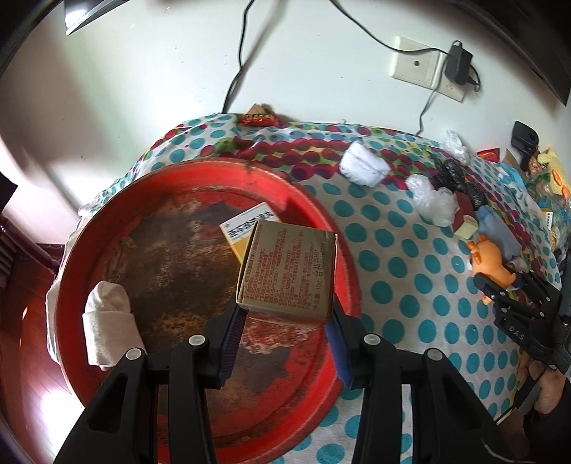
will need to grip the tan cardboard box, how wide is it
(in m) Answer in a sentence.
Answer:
From the image, the width of the tan cardboard box is estimated at 0.043m.
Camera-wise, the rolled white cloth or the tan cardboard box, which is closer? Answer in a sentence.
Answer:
Comparing the rolled white cloth and the tan cardboard box, the smaller distance from the camera belongs to the tan cardboard box.
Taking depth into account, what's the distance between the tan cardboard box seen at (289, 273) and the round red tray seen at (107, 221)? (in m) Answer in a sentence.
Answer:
distance from the tan cardboard box to the round red tray is roughly 0.269m
